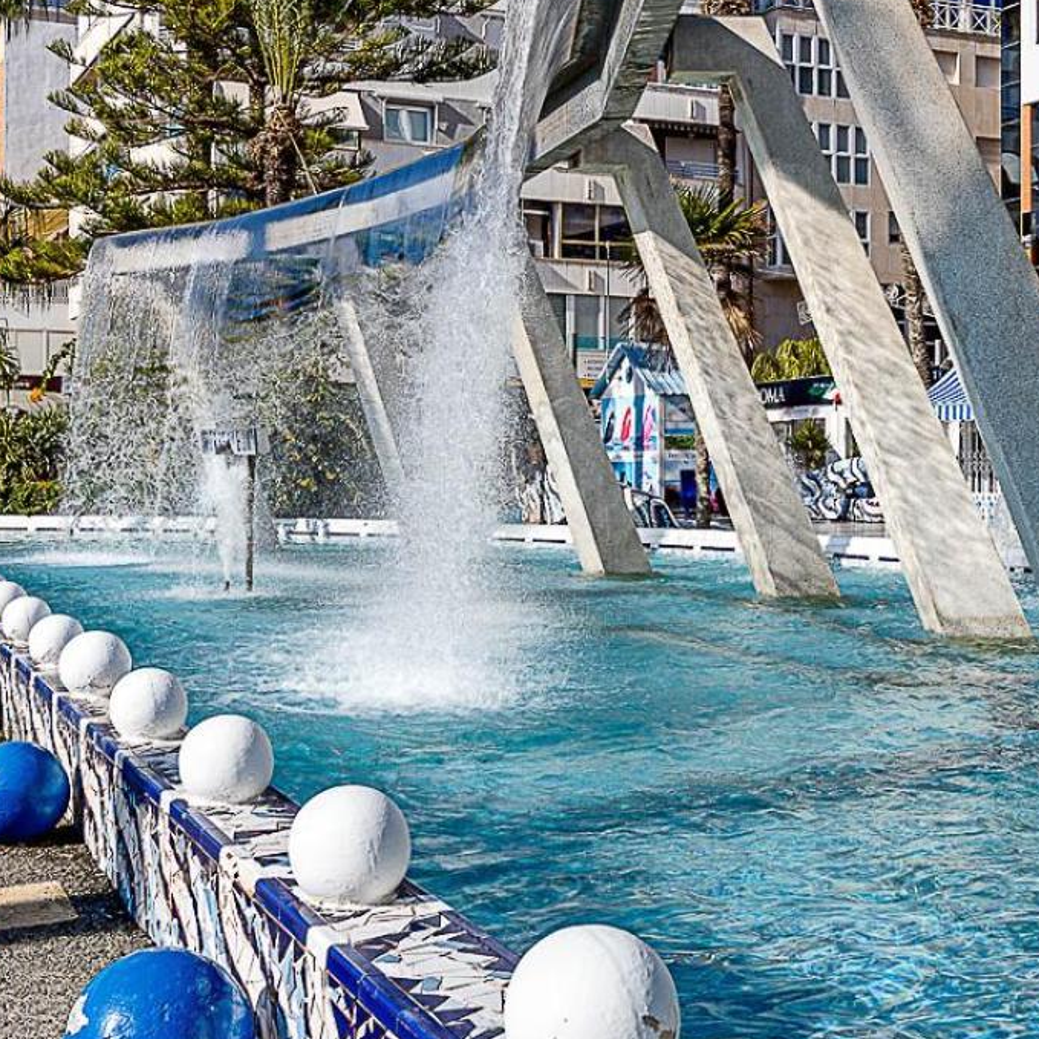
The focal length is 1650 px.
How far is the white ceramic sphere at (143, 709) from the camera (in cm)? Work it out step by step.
Opposite edges: (107, 705), (188, 705)
Real size ≈ 25.3 cm
Size in pixels = 188 − 107 = 81 px
Distance from the camera = focal length × real size ÷ size in pixels = 1650 × 25.3 ÷ 81 = 515.4 cm
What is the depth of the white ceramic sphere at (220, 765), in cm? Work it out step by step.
Opposite edges: (178, 759), (273, 759)
Real size ≈ 24.7 cm
Size in pixels = 273 − 178 = 95 px
Distance from the camera = focal length × real size ÷ size in pixels = 1650 × 24.7 ÷ 95 = 429.0 cm
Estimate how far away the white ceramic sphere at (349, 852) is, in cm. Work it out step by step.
Opposite edges: (287, 844), (411, 844)
Real size ≈ 25.5 cm
Size in pixels = 411 − 287 = 124 px
Distance from the camera = focal length × real size ÷ size in pixels = 1650 × 25.5 ÷ 124 = 339.3 cm
